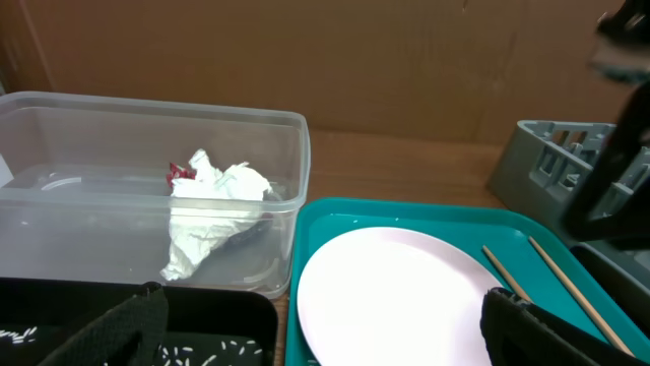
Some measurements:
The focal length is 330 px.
Q1. How far do the fingertips need to slide left or right to match up with the teal serving tray at (472,228)?
a. 0.18 metres to the left b. 0.18 metres to the right
A1. b. 0.18 metres to the right

Q2. Estimate how far the plate at (393,288) sits to the left or right of the gripper tips.
a. 0.06 metres to the left b. 0.06 metres to the right
A2. b. 0.06 metres to the right

Q3. how far till the fingertips are even with the teal serving tray at (472,228)
a. 0.27 metres b. 0.43 metres c. 0.10 metres d. 0.17 metres
A3. a. 0.27 metres

Q4. Determine if the end effector, advanced 0.3 metres along its pointing direction, would still be short of the plate at (393,288).
a. Yes b. No
A4. b. No

